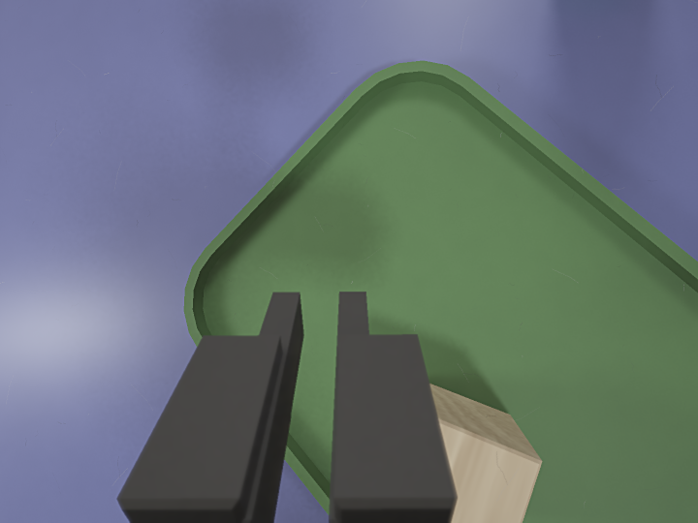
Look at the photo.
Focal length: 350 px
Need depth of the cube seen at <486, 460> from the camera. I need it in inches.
4.7
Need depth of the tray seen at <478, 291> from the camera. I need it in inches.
6.6
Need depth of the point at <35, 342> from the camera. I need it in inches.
8.7
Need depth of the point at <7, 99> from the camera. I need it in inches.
9.5
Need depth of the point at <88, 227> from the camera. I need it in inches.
8.6
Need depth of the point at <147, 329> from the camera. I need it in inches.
8.1
